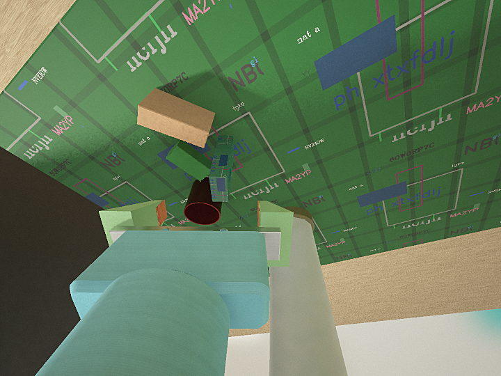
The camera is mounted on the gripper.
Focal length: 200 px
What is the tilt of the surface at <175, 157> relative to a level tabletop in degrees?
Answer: 0 deg
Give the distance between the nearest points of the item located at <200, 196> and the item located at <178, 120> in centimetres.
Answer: 8.3 cm
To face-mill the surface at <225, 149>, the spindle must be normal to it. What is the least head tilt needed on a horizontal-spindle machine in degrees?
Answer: 0 deg
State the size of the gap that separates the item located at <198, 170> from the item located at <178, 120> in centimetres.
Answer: 3.0 cm
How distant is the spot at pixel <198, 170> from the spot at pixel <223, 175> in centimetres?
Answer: 8.6 cm
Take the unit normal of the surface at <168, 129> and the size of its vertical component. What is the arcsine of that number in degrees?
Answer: 90 deg
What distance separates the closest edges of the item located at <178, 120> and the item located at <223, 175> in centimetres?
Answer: 1.4 cm
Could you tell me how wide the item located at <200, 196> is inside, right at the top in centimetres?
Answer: 4.9 cm
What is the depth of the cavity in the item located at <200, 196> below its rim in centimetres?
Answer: 5.0 cm
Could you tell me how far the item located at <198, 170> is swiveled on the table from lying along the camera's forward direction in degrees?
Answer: 45 deg
